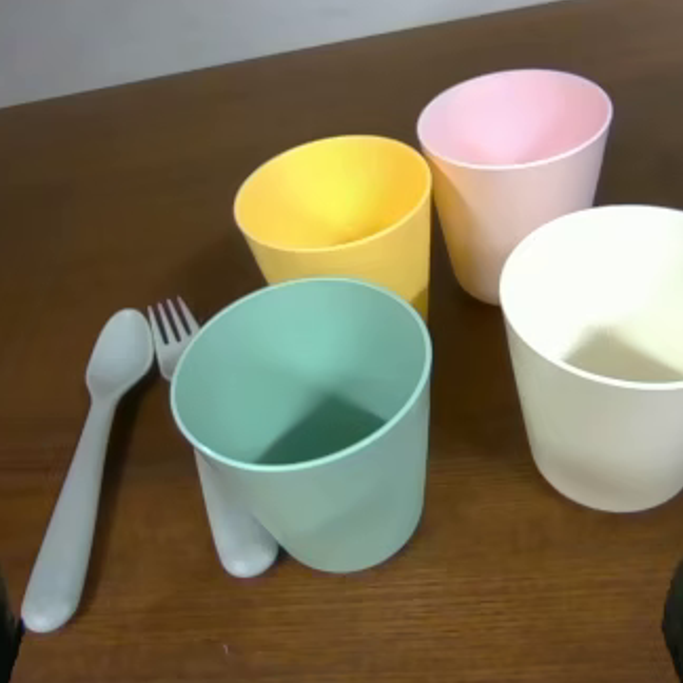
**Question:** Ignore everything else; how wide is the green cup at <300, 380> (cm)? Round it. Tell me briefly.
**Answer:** Approximately 7 cm.

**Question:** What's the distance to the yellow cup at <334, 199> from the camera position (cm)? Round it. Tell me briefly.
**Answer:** 30 cm or so.

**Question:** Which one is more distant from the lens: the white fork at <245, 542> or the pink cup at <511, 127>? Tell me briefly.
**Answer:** The pink cup is further away.

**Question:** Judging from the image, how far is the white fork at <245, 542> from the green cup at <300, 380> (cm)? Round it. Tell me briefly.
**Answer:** Close to 6 cm.

